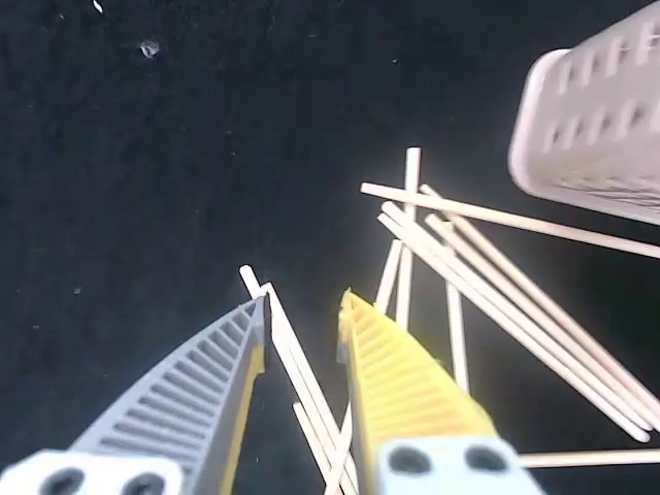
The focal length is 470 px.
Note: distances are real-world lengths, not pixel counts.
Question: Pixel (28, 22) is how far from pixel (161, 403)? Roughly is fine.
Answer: About 0.20 m

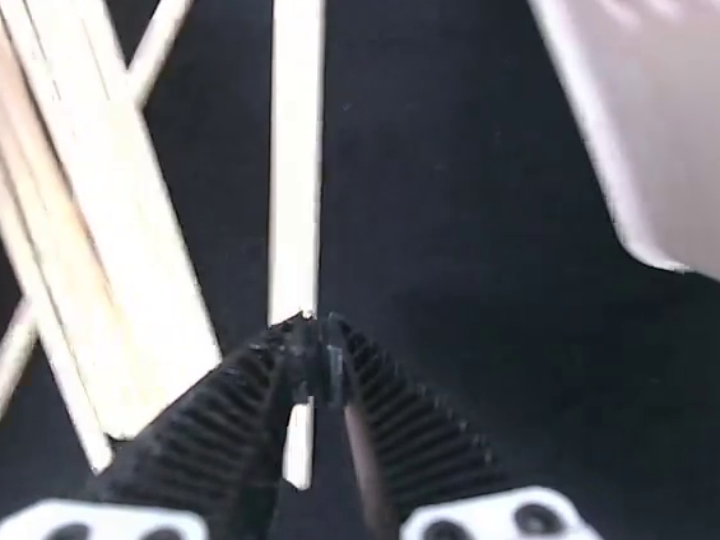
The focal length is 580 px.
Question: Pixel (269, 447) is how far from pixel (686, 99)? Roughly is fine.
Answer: About 0.11 m

